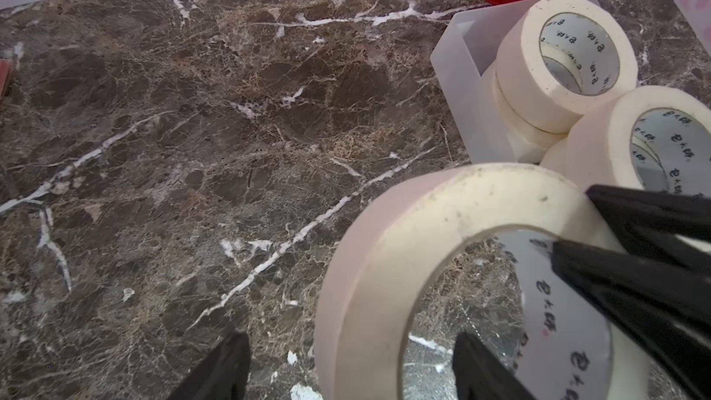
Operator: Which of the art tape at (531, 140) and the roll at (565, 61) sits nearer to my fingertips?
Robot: It's the art tape.
